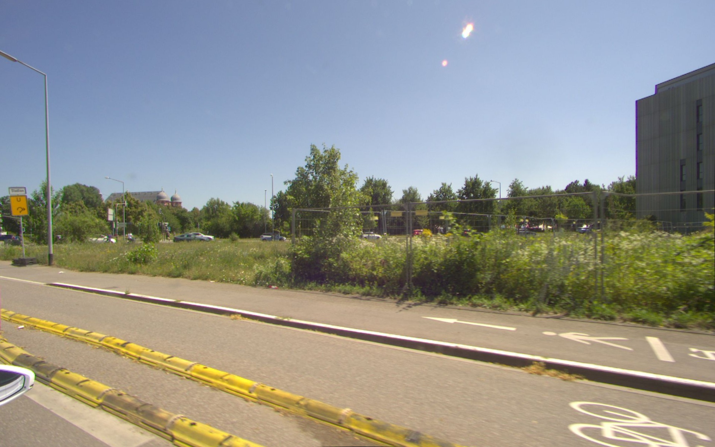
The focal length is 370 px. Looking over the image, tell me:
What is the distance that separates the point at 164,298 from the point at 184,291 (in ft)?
2.14

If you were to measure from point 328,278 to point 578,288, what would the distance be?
5542 mm

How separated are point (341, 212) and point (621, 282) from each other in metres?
6.16

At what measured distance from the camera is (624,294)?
20.0ft

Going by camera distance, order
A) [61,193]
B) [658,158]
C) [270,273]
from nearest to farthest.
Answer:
[270,273]
[61,193]
[658,158]

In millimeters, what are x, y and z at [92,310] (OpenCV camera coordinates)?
(-5256, 1524, 7252)

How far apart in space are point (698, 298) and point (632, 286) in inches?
32.0

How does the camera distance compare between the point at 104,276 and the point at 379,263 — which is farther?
the point at 104,276

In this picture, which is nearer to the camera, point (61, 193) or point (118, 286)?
point (118, 286)

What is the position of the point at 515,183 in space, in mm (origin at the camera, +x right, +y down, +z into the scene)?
(28705, -8209, 66812)

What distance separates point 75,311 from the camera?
7.08 metres

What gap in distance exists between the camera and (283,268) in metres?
10.4

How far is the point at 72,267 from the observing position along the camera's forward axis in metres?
15.5

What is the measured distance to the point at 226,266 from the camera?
12108 mm

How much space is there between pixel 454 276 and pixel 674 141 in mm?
74167

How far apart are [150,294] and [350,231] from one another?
16.5 ft

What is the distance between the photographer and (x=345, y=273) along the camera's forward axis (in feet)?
29.5

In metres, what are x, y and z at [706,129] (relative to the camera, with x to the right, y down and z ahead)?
(53.41, -14.85, 55.94)

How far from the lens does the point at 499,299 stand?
6.86 metres

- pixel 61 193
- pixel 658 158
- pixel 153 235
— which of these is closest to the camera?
pixel 61 193

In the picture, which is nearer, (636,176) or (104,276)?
(104,276)

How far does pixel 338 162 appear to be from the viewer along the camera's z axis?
17.5 m

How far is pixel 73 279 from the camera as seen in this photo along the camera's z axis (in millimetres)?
11536
